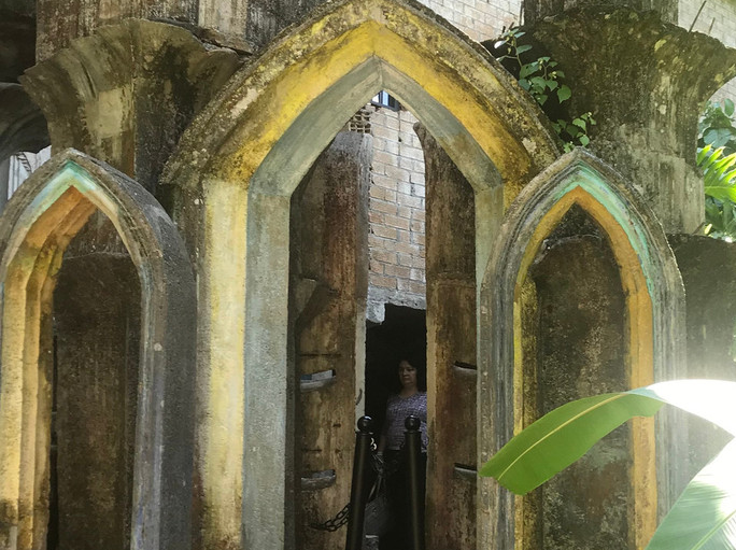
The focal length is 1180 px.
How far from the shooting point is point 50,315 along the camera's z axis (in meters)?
3.88

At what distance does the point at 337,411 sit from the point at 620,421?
2923mm

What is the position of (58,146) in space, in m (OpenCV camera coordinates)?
(-1.16, -0.48, 4.57)

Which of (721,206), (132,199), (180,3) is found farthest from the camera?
(721,206)

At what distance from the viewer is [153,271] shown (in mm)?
3631

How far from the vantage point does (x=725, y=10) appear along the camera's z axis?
52.1ft

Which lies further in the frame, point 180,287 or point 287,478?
point 287,478

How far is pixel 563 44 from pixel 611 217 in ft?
3.18

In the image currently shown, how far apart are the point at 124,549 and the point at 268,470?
561mm

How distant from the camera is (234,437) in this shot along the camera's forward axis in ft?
13.5

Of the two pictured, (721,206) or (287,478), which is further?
(721,206)

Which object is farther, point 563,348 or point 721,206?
point 721,206

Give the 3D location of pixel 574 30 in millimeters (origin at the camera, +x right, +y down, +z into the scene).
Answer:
(736, -873, 4199)

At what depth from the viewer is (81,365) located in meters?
4.29

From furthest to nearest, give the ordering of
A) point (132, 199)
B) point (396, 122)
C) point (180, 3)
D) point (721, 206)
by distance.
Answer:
1. point (396, 122)
2. point (721, 206)
3. point (180, 3)
4. point (132, 199)

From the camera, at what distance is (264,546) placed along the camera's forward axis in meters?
4.18

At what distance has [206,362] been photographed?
4.10m

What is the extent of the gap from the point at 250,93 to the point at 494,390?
1.41m

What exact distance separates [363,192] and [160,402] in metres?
2.37

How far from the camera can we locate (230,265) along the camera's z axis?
4203 mm

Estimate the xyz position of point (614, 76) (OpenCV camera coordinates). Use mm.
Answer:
(887, -712, 4212)

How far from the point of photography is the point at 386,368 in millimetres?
13598

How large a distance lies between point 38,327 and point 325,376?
1.73 metres
